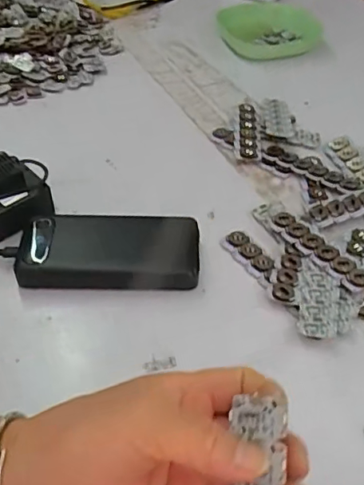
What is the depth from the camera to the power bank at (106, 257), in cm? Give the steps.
Edge pixels: (17, 252), (199, 255)
Real size across the line of sight ≈ 16.2 cm
Size in the image = √((199 − 17)² + (255 − 252)²) = 182 px
Focal length ≈ 530 px
Depth = focal length × real size / size in the image = 530 × 16.2 / 182 = 47.2 cm
